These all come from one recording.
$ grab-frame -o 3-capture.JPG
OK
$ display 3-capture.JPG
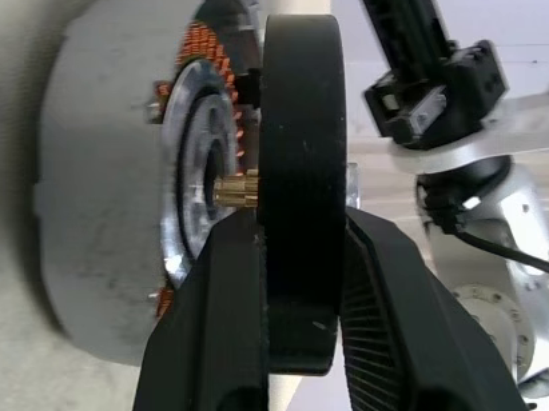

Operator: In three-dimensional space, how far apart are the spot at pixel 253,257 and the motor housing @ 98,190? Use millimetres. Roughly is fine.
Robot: 35
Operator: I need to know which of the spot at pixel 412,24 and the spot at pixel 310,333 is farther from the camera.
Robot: spot at pixel 412,24
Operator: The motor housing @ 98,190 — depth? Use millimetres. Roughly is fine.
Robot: 93
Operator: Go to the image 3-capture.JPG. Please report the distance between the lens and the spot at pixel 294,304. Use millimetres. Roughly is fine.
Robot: 91
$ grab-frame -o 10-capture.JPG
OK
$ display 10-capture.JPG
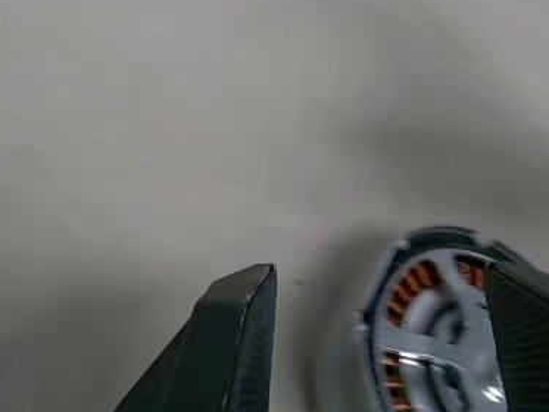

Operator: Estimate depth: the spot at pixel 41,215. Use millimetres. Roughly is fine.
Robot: 145
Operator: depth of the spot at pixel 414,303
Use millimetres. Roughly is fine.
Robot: 156
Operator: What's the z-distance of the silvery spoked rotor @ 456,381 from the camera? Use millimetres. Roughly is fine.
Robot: 146
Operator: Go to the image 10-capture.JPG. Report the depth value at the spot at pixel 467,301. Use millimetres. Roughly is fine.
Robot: 162
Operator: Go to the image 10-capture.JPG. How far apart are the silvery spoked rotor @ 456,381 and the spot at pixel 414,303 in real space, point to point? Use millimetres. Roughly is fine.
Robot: 23
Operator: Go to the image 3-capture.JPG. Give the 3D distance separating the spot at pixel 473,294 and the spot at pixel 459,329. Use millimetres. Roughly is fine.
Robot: 239
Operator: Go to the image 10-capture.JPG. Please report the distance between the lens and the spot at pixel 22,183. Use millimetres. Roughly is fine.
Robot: 147
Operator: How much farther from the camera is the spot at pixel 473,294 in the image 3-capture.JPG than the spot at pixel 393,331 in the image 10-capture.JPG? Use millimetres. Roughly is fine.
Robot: 141
